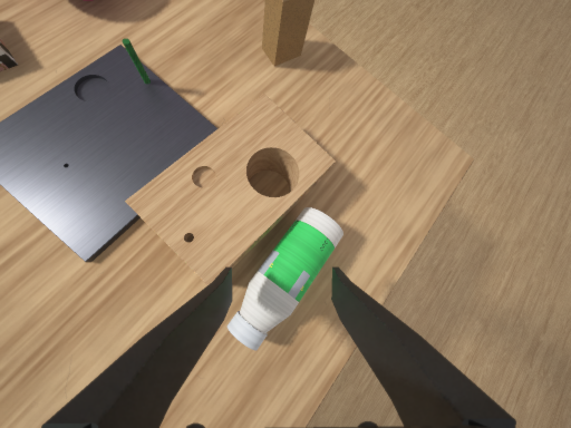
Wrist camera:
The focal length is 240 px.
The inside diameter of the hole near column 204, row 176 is 1.8 cm.
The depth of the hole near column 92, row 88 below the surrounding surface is 0.4 cm.
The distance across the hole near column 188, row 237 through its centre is 0.7 cm.
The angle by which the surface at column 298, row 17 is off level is 90 deg.
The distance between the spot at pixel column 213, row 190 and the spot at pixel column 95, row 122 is 14.3 cm.
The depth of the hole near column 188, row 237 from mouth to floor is 1.1 cm.
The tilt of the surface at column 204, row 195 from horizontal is 0 deg.
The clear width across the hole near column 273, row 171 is 4.4 cm.
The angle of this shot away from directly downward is 16 deg.
